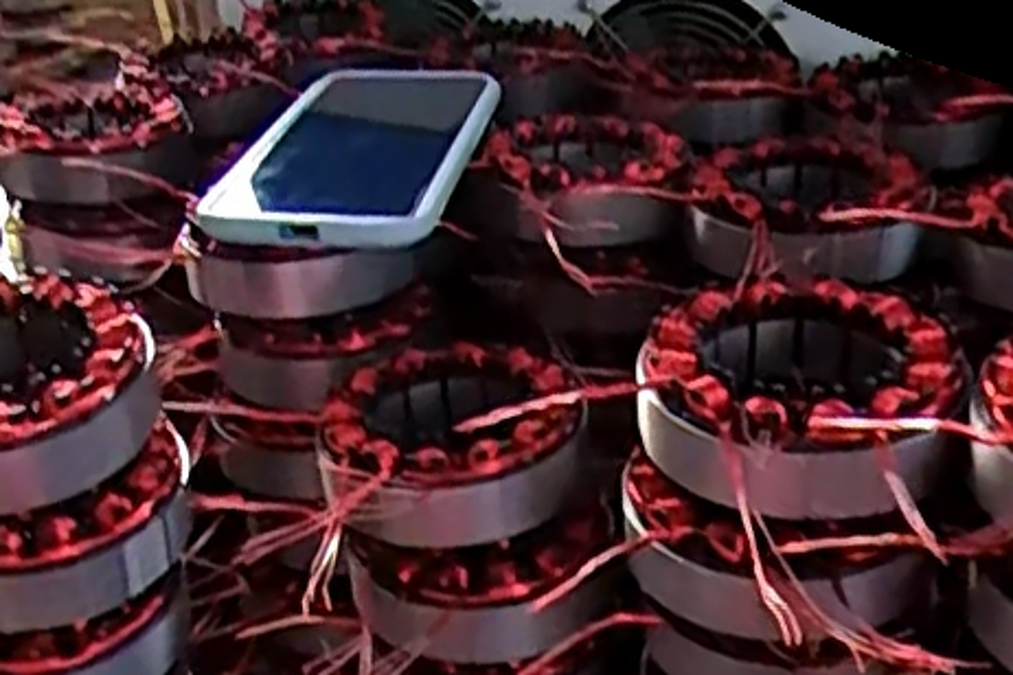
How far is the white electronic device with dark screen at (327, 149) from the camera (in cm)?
48.9
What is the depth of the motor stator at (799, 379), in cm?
35.3
